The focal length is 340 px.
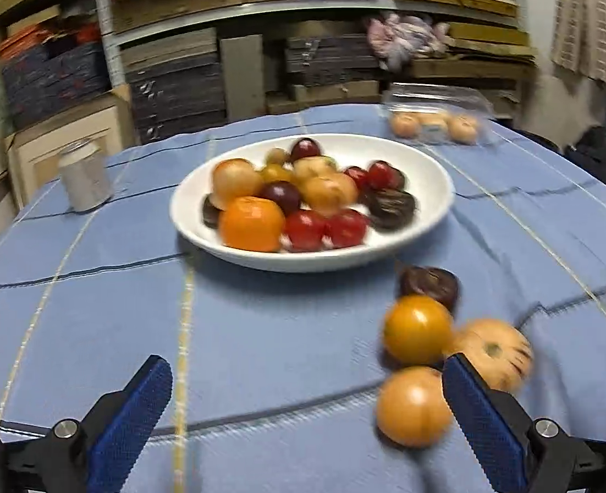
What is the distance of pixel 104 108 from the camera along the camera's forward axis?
108.5cm

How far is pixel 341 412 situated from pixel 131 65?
1.451 metres

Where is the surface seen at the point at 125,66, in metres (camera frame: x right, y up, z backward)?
(-0.724, 0.744, -1.103)

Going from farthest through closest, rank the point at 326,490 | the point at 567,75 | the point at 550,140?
1. the point at 550,140
2. the point at 567,75
3. the point at 326,490

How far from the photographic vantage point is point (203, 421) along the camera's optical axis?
15.9 centimetres

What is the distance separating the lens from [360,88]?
4.335ft

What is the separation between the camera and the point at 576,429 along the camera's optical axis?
12.0 centimetres

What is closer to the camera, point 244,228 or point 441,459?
point 441,459

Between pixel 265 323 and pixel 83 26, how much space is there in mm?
1757

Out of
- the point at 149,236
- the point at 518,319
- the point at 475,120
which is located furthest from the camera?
the point at 475,120

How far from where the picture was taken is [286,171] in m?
0.311

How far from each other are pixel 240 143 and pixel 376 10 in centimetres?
119.3

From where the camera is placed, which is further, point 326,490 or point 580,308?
point 580,308

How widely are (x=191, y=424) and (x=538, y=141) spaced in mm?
1760

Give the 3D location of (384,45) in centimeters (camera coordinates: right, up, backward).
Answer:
(32.8, 82.2, -117.9)

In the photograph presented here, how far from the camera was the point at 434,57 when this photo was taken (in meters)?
1.194

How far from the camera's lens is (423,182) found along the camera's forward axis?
1.043ft

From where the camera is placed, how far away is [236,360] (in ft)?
0.631

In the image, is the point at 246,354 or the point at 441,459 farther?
the point at 246,354

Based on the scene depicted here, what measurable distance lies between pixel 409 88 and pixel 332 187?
1.143 feet

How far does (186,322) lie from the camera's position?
0.219 metres

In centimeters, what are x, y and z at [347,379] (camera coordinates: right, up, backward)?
(2.4, -7.3, -17.6)

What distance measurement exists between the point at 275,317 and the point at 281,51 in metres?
1.422
